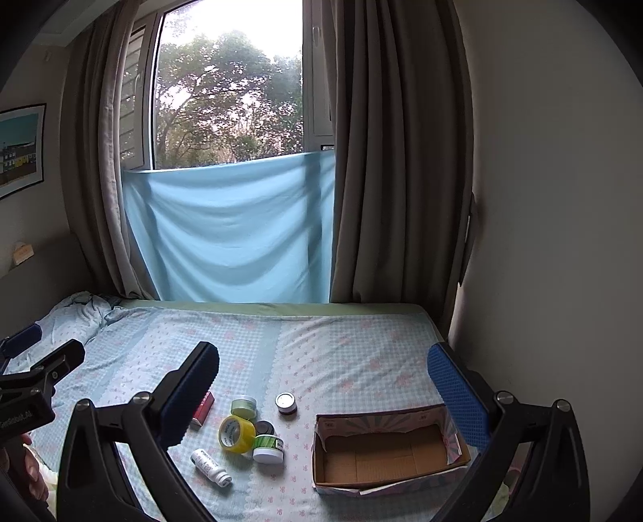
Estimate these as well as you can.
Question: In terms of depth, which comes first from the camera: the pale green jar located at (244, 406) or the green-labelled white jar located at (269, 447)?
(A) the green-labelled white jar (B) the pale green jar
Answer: A

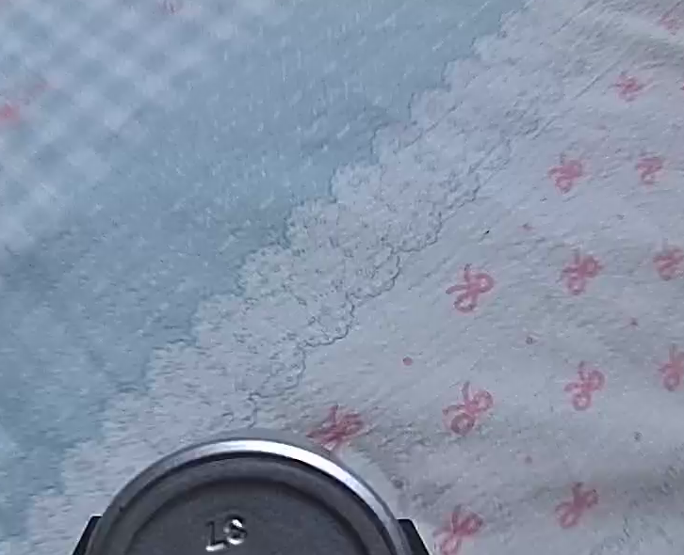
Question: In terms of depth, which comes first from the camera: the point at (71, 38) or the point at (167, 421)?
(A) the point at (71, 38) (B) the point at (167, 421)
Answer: B

